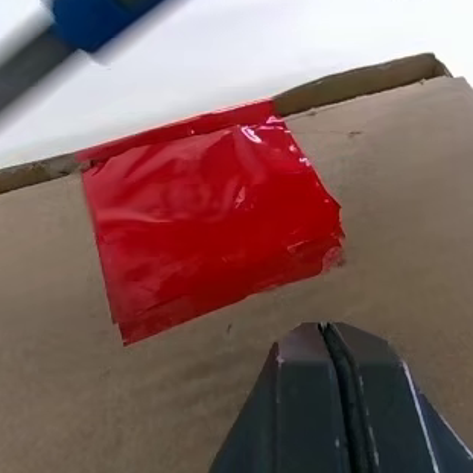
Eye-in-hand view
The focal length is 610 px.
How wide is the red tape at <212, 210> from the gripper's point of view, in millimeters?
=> 47
